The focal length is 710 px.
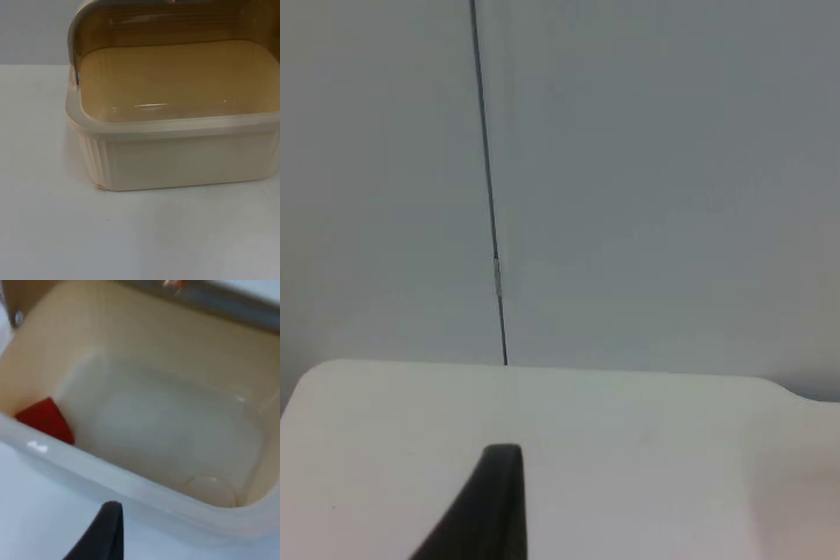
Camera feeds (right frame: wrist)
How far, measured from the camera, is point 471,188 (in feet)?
2.007

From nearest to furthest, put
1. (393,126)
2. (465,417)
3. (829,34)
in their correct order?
(829,34) → (393,126) → (465,417)

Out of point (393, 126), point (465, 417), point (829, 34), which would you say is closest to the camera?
point (829, 34)

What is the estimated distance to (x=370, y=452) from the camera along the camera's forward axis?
67.7 centimetres

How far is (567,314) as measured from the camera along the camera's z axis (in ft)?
2.320

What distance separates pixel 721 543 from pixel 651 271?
0.793 feet

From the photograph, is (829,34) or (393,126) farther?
(393,126)

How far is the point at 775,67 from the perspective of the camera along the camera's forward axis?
0.529m

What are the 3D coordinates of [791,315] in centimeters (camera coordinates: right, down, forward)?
(22.0, 3.4, 68.9)

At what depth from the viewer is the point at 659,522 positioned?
24.37 inches

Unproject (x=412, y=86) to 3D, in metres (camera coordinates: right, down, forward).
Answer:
(-0.113, -0.148, 0.553)

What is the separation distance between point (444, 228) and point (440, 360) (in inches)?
7.19

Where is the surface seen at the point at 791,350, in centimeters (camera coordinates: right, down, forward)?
(23.0, 7.0, 72.0)

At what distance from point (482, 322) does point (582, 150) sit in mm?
225

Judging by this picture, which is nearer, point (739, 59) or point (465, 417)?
point (739, 59)

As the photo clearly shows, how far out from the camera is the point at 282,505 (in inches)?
24.79

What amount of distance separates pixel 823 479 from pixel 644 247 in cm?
26.6

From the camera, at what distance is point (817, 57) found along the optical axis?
52.3 centimetres

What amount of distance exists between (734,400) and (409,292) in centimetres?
34.5

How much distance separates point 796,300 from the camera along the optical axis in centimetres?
67.7

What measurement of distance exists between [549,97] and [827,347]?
379mm

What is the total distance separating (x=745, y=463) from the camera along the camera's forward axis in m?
0.670

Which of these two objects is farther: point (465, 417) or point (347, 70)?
point (465, 417)
